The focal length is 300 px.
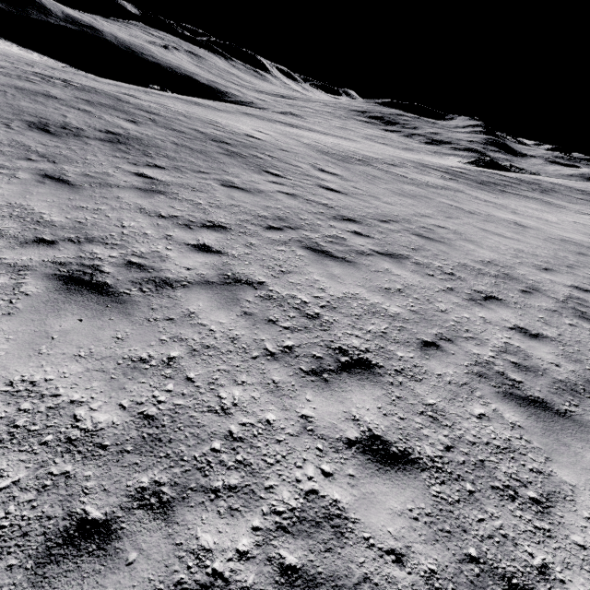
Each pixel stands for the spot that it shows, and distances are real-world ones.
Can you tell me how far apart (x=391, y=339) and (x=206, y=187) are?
21.1 ft

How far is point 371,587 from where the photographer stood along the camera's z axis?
1934 mm

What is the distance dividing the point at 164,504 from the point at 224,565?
0.56 meters

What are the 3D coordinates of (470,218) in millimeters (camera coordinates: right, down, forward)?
(7381, -3235, 12398)

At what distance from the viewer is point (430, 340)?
171 inches

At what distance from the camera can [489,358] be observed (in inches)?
169

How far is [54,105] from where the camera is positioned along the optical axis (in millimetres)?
10953

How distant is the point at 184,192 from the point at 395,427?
274 inches

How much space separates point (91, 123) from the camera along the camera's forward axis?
1042 centimetres

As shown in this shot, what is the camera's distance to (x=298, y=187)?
1028 cm

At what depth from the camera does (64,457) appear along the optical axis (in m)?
2.16

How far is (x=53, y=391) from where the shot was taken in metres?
2.54

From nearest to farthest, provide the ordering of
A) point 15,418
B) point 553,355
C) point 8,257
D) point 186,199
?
point 15,418 < point 8,257 < point 553,355 < point 186,199

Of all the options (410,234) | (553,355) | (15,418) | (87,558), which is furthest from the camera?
(410,234)

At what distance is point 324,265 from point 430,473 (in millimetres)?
3790

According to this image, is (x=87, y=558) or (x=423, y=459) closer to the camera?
(x=87, y=558)

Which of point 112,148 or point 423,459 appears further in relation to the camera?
point 112,148

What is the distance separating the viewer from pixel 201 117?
57.5 feet

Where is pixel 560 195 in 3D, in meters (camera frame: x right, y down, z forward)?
(25.54, -9.52, 28.33)

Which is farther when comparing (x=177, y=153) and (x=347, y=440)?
(x=177, y=153)

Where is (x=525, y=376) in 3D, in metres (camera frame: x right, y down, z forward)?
(3.22, 1.14, 4.11)

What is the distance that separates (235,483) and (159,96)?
5992cm

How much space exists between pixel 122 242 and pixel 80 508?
12.7 feet
